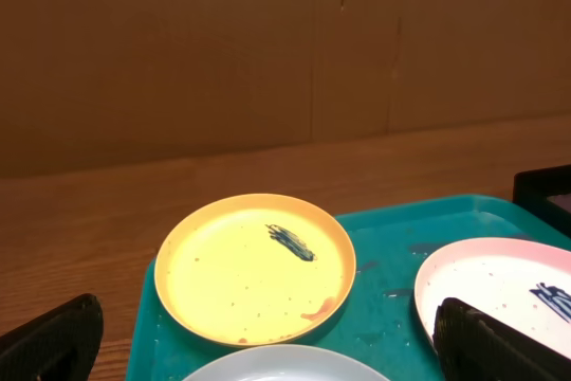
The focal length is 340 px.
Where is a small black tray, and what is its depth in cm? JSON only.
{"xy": [548, 186], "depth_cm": 40.3}
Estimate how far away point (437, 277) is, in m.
0.309
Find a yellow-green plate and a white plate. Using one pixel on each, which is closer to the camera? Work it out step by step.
Yellow-green plate: pixel (257, 265), depth ≈ 33.9 cm
White plate: pixel (517, 278), depth ≈ 30.7 cm
Depths: 30.7 < 33.9
Closer to the camera: white plate
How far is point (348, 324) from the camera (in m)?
0.283
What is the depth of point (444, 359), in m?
0.092
